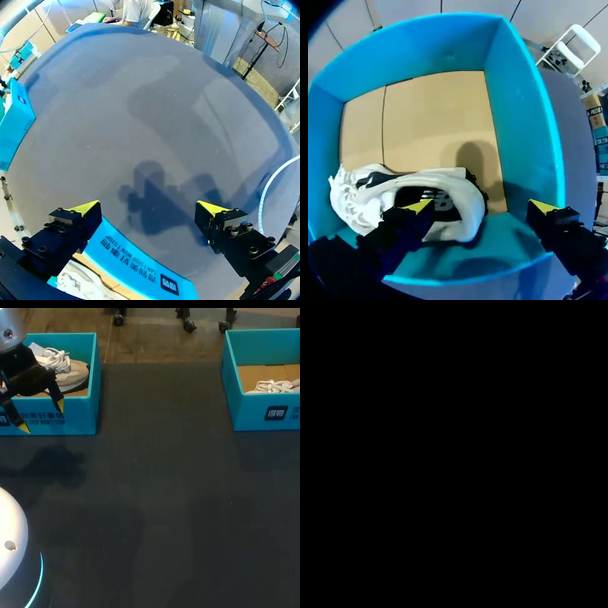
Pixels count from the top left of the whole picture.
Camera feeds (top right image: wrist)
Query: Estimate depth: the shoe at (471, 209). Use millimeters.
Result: 97
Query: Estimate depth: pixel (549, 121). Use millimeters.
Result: 87
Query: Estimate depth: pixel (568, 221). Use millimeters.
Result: 49
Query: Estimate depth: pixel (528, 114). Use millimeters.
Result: 115
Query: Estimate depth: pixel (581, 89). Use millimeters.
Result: 1173
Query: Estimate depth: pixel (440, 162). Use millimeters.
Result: 219
